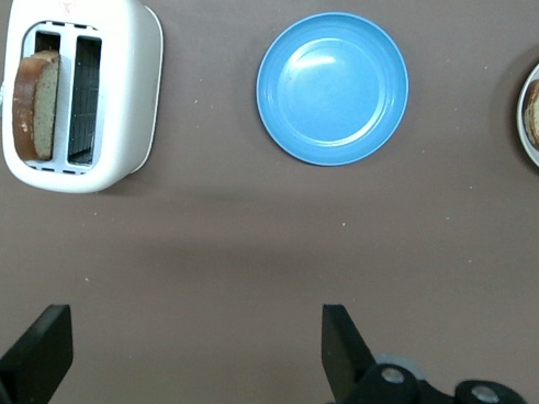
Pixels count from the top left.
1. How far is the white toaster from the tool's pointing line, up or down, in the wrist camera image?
4.2 inches up
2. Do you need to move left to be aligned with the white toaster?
Yes
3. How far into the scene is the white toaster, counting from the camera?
16.6 inches
